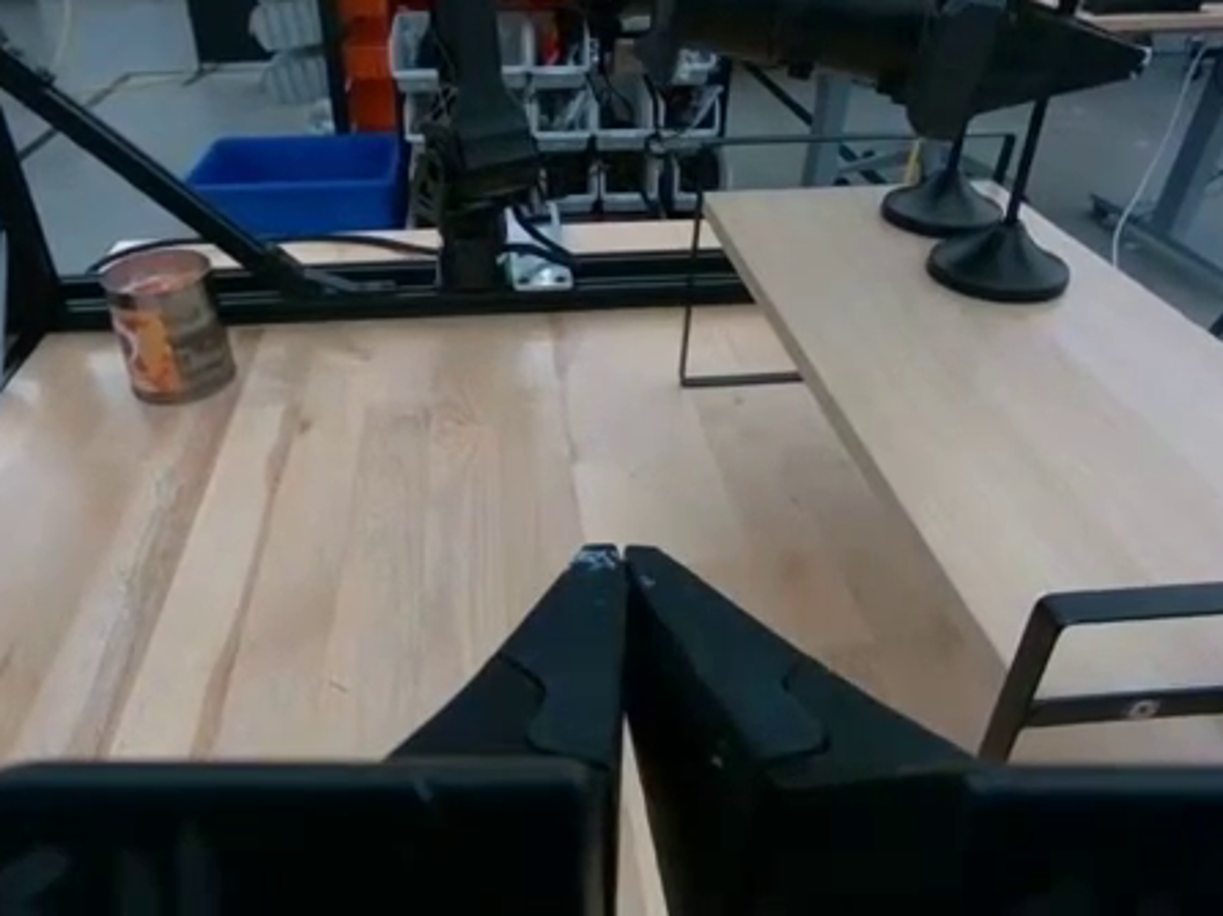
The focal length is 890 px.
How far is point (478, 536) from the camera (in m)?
0.526
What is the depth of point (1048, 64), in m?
0.380
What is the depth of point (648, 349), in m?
0.701
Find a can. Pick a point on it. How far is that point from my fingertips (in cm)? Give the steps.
Where the fingertips would meet: pixel (615, 581), depth: about 10.9 cm
Can: pixel (174, 338), depth: about 62.5 cm
Ahead = object depth - fingertip depth = 62.5 - 10.9 = 51.6 cm
Right of the fingertips: about -26.2 cm
Down from the fingertips: about -8.3 cm
Distance = sqrt(ahead^2 + right^2 + down^2) = sqrt(51.6^2 + (-26.2)^2 + (-8.3)^2) = 58.5 cm
